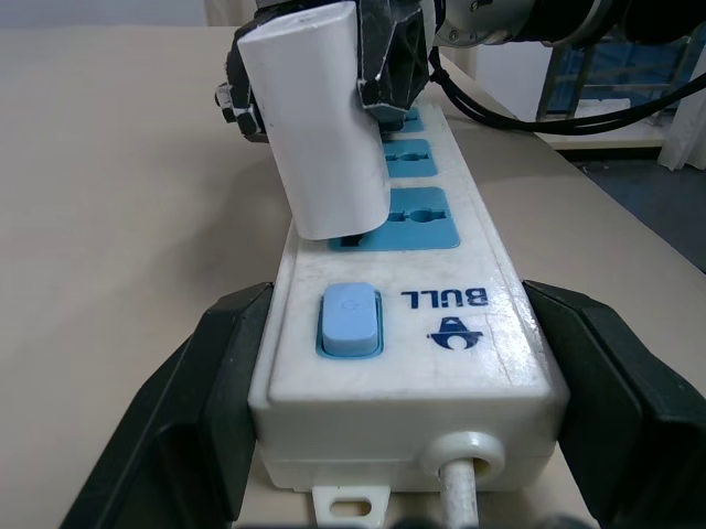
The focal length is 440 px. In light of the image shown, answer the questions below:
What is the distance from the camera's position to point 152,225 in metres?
0.19

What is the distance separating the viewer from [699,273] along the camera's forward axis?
6.57 inches

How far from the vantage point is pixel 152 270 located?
162mm

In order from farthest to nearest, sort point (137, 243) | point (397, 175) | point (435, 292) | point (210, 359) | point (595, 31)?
point (595, 31)
point (137, 243)
point (397, 175)
point (435, 292)
point (210, 359)

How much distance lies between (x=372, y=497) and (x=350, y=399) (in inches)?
1.23

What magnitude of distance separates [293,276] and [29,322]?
101 mm

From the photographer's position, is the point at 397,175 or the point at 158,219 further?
the point at 158,219

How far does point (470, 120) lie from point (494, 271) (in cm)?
23.6

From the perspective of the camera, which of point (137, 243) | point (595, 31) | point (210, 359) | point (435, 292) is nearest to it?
point (210, 359)

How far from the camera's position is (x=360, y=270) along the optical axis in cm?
10.1

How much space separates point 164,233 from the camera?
18.3 cm

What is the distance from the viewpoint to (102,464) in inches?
2.29

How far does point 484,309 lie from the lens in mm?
89

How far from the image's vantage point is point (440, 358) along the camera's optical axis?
0.08 m

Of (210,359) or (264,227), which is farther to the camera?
(264,227)

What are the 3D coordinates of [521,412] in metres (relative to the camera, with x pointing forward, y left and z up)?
(0.075, -0.029, -0.026)

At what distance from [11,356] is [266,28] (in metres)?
0.12

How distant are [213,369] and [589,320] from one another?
0.06 metres

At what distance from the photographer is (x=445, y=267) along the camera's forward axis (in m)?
0.10

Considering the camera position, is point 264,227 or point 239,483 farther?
point 264,227

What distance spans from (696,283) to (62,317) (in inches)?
8.92

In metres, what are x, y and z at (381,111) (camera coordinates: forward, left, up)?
(0.089, -0.006, 0.032)

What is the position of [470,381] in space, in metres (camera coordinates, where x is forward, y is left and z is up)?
(0.076, -0.021, -0.020)
